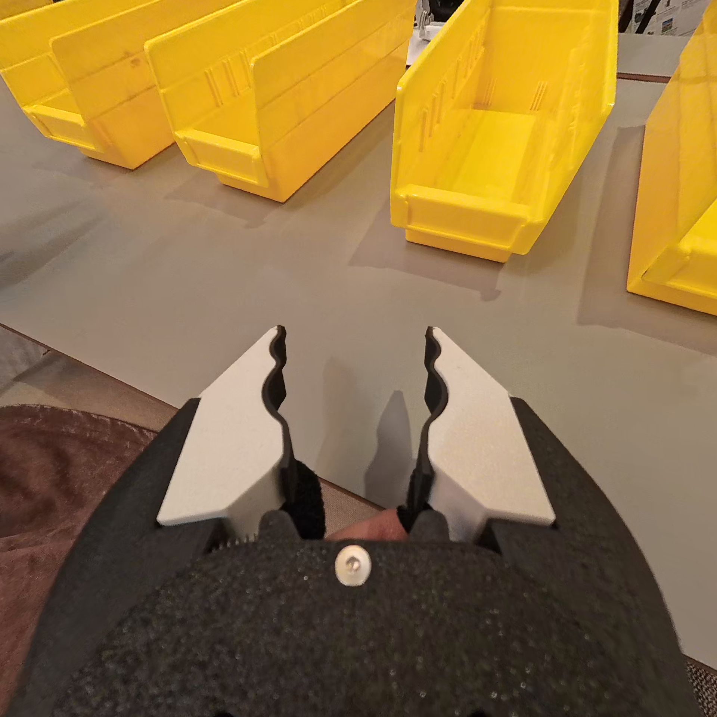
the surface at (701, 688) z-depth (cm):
11.3
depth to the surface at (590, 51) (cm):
22.3
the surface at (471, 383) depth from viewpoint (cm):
9.5
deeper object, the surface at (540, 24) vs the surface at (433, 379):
surface at (540, 24)
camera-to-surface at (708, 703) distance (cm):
11.4
